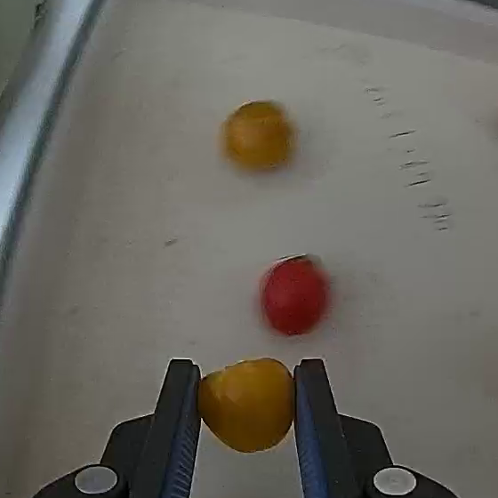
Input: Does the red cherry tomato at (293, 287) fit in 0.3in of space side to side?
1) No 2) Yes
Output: 1
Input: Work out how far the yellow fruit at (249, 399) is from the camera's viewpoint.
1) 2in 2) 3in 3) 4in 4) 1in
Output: 3
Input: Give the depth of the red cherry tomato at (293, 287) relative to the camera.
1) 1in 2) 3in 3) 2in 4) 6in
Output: 4
